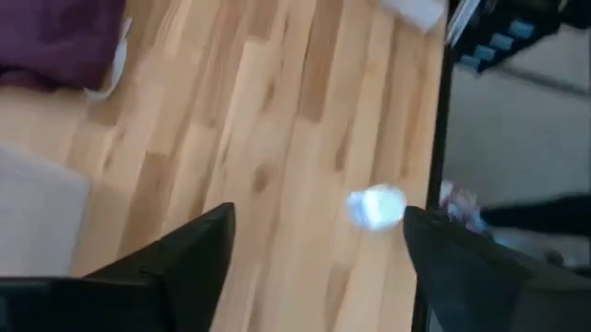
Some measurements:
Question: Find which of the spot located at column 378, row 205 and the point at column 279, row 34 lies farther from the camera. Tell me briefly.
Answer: The more distant is the point at column 279, row 34.

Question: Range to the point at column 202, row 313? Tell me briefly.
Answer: I'd say 3.1 inches.

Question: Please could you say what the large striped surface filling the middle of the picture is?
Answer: A wooden surface

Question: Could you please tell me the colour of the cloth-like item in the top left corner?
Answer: Dark purple

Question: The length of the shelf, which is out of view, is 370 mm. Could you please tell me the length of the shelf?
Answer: 370 mm

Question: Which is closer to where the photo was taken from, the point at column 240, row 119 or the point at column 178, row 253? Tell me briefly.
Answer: The point at column 178, row 253.

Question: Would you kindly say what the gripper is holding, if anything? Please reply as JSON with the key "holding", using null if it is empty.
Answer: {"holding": null}

